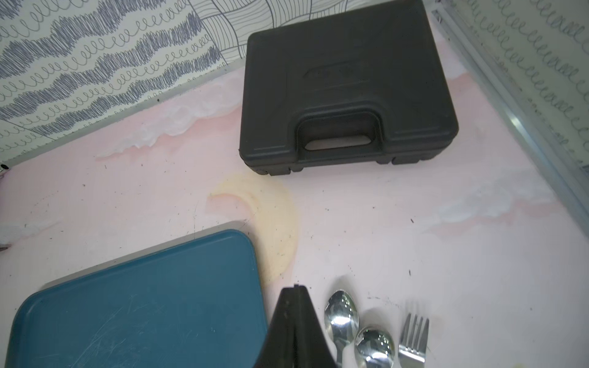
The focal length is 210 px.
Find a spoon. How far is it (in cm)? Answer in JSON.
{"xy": [375, 344], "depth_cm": 19.5}
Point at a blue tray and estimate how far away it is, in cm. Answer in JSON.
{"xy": [170, 308], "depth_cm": 26.5}
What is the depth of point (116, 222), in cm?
33.0
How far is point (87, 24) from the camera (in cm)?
29.5
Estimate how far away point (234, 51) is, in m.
0.38
